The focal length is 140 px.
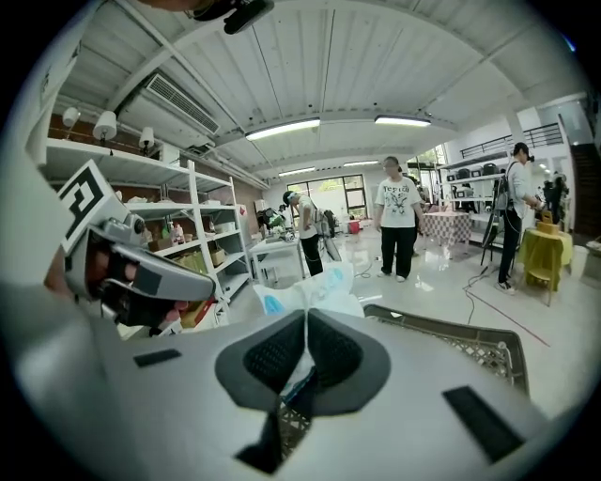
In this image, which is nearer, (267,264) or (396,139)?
(267,264)

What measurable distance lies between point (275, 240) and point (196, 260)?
3.246 ft

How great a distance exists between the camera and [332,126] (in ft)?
8.31

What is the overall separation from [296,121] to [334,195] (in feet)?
10.54

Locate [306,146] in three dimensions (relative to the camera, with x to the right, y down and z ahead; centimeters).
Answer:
(6.3, -247.5, 338.7)

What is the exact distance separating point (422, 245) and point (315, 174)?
3865mm

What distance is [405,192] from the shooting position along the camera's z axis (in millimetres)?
1444

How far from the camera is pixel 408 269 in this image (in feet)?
5.33

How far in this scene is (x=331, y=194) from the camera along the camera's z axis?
478.1 centimetres

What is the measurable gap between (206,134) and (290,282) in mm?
2790

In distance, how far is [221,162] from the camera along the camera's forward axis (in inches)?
102.90

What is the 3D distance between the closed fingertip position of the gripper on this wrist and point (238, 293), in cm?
249.0

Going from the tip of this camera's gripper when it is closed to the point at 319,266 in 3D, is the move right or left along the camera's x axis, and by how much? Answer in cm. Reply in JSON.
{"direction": "right", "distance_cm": 21.6}

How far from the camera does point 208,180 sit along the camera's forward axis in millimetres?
1807

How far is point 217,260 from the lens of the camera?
66.35 inches

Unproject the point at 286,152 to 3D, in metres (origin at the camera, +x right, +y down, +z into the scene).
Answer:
(-0.487, -2.438, 3.631)

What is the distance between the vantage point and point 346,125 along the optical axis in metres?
2.51

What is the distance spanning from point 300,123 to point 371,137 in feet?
7.83

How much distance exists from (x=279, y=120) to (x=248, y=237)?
7.680ft

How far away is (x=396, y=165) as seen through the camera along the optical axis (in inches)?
55.65

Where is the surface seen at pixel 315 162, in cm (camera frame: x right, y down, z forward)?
(34.8, -248.3, 424.1)

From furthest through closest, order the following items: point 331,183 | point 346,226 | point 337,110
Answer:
point 346,226 → point 331,183 → point 337,110

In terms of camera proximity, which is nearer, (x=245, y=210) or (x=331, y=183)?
(x=245, y=210)

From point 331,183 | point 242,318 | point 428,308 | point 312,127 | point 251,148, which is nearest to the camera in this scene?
point 428,308

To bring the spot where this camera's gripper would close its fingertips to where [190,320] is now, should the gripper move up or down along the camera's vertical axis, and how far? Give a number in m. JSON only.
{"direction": "down", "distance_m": 0.773}

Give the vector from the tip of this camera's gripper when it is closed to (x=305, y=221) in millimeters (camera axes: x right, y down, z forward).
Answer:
(25, -270, 1593)

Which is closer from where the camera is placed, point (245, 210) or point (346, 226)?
point (245, 210)
